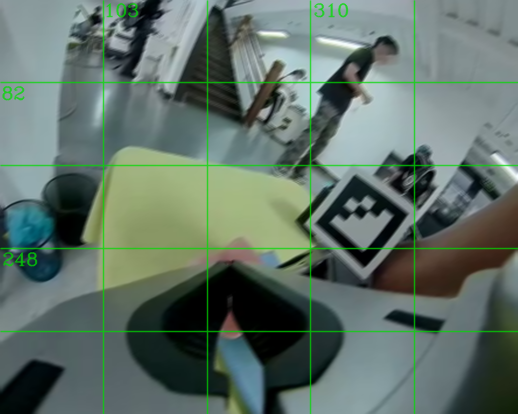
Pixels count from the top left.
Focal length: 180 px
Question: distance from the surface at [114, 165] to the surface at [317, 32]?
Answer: ~4.42 m

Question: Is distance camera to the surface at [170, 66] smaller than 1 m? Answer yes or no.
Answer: no

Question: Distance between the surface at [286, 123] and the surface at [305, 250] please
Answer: ~3.31 m

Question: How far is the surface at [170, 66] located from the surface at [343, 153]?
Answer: ~3.12 m

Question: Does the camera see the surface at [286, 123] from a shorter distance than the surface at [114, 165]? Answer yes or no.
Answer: no

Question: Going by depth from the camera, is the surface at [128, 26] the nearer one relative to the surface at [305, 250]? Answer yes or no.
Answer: no

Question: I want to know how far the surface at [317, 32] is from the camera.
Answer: ~2.53 m

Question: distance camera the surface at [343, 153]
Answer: ~2.94 m

